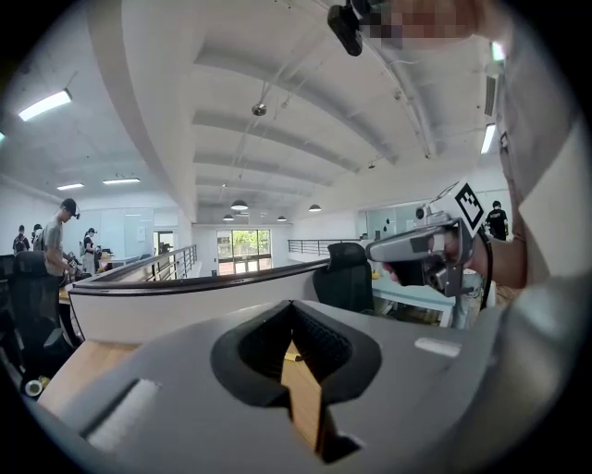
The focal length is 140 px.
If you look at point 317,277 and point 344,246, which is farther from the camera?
point 344,246

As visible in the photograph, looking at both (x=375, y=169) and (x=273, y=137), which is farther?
(x=375, y=169)

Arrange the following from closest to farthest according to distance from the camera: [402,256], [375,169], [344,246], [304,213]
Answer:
[402,256] → [344,246] → [375,169] → [304,213]

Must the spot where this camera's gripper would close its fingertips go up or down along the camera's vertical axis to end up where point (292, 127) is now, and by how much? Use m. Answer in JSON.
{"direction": "up", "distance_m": 2.706}

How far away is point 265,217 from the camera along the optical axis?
692.7cm

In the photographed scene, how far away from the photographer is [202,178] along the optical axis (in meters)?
4.61

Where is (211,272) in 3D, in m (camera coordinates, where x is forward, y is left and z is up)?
(6.283, 4.189, -1.842)

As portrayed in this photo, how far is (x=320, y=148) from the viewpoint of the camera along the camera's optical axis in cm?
387.2

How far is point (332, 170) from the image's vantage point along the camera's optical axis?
532.0 centimetres

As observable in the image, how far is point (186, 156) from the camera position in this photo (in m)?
2.58

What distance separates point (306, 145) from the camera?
12.079 ft

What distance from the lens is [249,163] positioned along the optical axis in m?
4.30

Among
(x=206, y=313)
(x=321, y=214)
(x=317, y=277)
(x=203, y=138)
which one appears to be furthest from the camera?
(x=321, y=214)

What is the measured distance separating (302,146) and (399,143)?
2901mm

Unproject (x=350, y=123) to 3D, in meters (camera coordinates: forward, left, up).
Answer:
(2.496, -1.223, 2.501)

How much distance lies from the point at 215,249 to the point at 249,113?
19.681ft

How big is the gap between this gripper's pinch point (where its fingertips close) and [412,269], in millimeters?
180

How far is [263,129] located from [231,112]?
0.86m

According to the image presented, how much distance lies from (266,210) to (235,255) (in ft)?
9.02

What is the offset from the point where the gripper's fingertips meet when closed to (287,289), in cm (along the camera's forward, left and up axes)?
(68.0, 5.4, -26.0)

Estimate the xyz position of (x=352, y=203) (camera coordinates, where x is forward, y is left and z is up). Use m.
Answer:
(5.777, -2.530, 1.436)

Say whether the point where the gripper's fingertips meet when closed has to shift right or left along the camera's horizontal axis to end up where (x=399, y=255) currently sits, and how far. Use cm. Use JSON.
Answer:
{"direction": "right", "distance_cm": 12.1}

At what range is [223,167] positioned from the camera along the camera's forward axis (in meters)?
4.17

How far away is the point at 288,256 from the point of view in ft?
22.68

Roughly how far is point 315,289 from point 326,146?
4330 mm

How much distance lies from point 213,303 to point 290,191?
6.37 m

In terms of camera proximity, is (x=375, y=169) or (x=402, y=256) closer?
(x=402, y=256)
